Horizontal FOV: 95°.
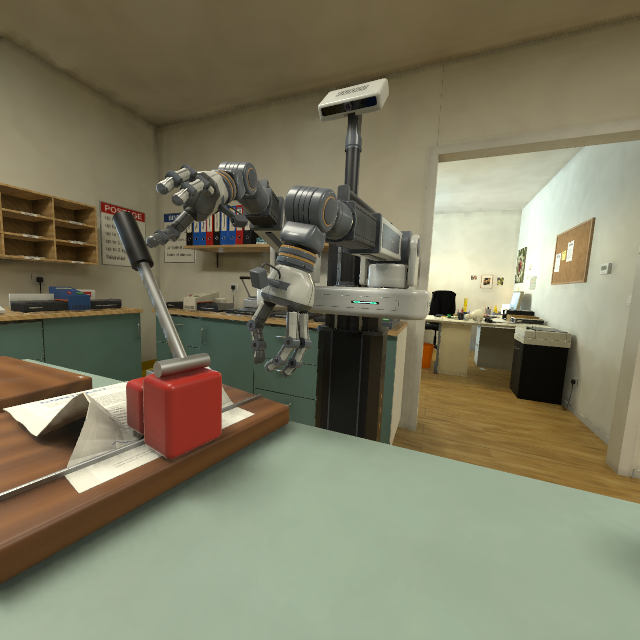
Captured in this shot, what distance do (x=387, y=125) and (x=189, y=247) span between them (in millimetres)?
1918

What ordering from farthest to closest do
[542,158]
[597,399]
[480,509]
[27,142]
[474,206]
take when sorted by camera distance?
[474,206], [542,158], [597,399], [27,142], [480,509]

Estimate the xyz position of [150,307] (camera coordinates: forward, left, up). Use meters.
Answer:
(3.142, 1.834, 0.135)

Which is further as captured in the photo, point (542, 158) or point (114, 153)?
point (542, 158)

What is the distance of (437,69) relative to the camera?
2.033m

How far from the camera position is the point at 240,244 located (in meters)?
2.412

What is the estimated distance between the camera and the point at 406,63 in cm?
205.0

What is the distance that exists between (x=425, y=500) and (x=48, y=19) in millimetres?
3149

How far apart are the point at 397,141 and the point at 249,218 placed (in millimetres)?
1947

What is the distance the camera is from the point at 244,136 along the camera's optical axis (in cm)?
266.2

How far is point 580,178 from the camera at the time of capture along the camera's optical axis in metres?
3.071

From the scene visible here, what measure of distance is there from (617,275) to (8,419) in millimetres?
3374

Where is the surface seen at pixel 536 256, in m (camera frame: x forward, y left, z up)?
(4.289, -3.198, 0.938)

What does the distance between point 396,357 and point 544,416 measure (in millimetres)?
1979

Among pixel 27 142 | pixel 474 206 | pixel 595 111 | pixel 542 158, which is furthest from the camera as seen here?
pixel 474 206

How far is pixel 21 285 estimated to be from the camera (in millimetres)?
2160

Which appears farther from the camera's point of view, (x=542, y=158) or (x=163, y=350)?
(x=542, y=158)

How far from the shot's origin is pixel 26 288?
218.7 centimetres

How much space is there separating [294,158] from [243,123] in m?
0.651

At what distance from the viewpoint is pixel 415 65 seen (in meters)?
2.065

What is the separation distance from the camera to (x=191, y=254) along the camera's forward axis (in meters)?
3.006

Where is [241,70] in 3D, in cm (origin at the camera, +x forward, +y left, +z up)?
(218.5, 59.1, 187.8)

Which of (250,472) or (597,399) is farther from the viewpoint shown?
(597,399)
